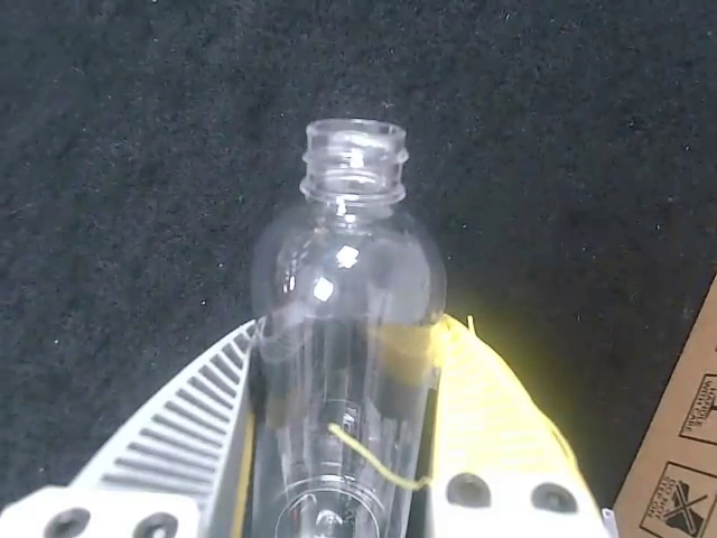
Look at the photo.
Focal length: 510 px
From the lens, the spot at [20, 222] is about 17.1 cm away.
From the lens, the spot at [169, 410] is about 9.6 cm away.
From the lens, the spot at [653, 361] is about 18.2 cm away.
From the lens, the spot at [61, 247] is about 17.1 cm away.
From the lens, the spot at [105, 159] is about 17.7 cm away.
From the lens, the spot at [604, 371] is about 18.0 cm away.
